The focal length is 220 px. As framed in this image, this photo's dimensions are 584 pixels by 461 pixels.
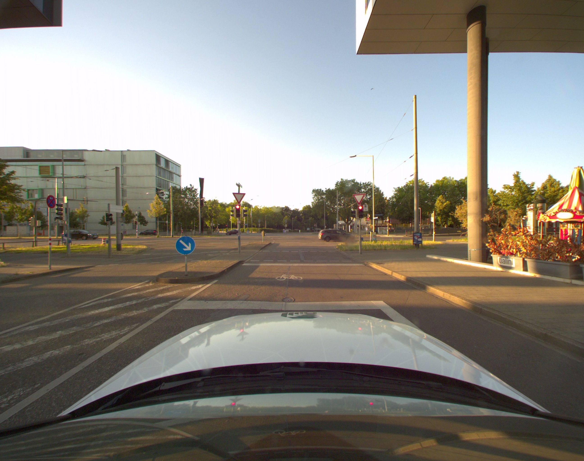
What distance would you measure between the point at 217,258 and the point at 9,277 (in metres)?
7.36

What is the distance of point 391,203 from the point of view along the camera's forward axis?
6905 centimetres

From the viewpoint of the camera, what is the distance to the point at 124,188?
68.7 meters

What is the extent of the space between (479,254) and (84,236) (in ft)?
153

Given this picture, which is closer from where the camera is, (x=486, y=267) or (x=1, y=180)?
(x=486, y=267)

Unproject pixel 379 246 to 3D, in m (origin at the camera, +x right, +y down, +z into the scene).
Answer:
(6.62, 1.37, 17.44)

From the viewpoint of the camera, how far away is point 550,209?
26.1 feet

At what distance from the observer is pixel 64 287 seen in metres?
6.54

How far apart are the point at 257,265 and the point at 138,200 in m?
76.7

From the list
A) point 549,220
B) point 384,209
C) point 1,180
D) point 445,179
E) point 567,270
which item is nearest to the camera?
point 567,270

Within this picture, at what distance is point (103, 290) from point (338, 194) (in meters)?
61.3

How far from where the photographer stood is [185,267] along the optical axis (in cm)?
851

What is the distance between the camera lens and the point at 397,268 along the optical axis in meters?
8.14

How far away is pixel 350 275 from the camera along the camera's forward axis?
7.61 m

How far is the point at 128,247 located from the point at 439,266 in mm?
23455

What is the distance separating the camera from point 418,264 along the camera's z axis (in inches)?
356

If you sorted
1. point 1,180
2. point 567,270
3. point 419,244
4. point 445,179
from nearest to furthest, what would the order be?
point 567,270
point 419,244
point 1,180
point 445,179

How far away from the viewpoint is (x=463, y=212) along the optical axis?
33.2ft

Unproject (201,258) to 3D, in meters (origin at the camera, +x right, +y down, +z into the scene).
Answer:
(-5.35, 1.64, 12.39)

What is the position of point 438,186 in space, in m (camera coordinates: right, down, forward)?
(45.13, -13.44, 69.37)

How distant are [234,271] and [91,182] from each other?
288 feet

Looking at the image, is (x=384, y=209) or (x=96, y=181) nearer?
(x=384, y=209)

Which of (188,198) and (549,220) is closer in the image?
(549,220)
